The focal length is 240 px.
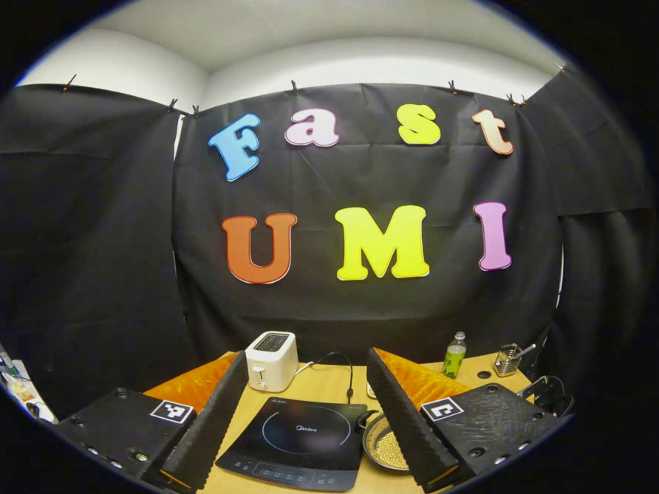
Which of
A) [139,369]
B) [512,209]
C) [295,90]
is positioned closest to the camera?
[139,369]

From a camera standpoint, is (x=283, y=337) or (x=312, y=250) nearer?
(x=283, y=337)

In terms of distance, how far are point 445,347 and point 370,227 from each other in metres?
0.608

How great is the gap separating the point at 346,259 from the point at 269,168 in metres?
0.504

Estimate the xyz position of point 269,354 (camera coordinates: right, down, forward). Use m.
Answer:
(-0.160, 0.336, 0.570)

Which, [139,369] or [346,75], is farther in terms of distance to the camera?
[346,75]

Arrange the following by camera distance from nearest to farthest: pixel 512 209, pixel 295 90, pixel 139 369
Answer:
pixel 139 369 < pixel 512 209 < pixel 295 90

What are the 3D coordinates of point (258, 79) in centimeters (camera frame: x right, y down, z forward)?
(-41.1, -119.1, 106.4)

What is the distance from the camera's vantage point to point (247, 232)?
2.854 feet

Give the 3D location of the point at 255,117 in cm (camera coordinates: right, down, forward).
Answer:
(-32.0, -67.1, 88.7)

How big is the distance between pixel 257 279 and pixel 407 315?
581 millimetres

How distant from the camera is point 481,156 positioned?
2.513 ft

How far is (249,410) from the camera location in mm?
462

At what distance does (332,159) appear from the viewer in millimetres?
845

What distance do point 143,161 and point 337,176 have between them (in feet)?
2.740

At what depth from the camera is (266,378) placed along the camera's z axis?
0.548 m

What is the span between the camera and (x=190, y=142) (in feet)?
3.025

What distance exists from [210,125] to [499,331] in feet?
5.528

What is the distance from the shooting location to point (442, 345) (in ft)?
2.538

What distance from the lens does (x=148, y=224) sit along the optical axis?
0.742 meters

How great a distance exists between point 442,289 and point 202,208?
1030mm

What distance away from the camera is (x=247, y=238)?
86.9 centimetres
